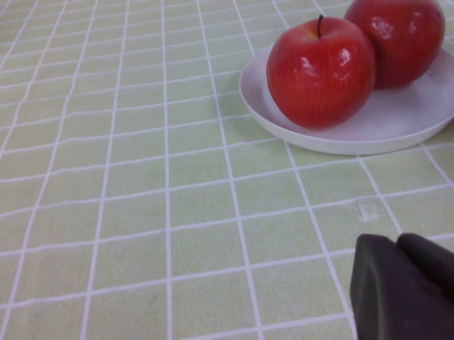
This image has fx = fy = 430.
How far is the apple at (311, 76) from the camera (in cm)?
30.7
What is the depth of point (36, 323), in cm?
25.0
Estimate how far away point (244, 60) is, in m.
0.46
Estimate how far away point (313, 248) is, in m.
0.27
